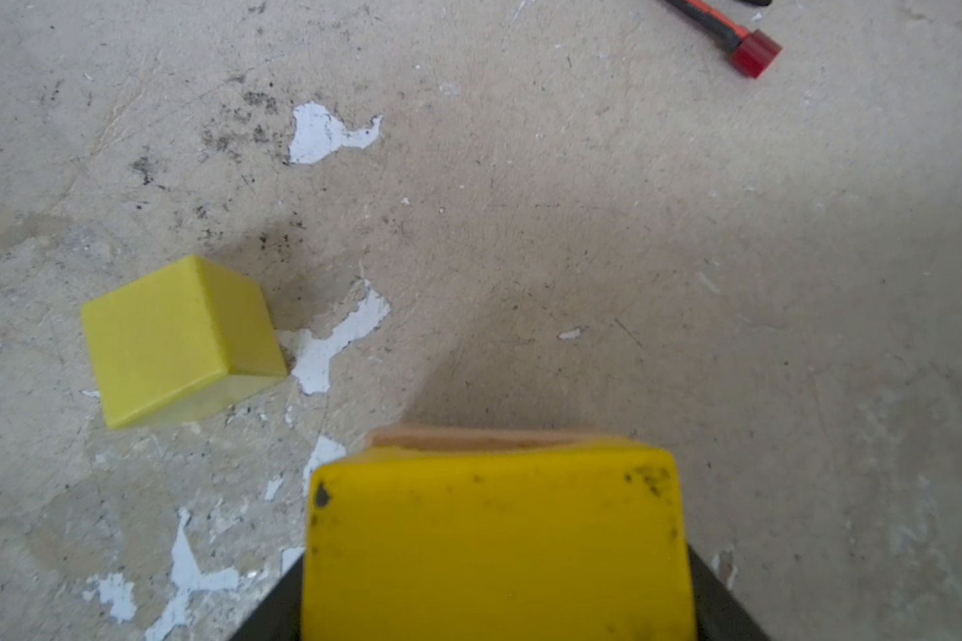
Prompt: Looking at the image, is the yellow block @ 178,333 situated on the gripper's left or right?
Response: left

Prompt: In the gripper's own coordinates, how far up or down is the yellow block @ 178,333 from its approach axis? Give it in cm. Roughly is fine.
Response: up 3 cm

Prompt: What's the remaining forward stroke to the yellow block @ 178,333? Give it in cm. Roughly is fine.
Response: ~3 cm

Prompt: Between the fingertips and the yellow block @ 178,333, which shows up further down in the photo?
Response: the fingertips

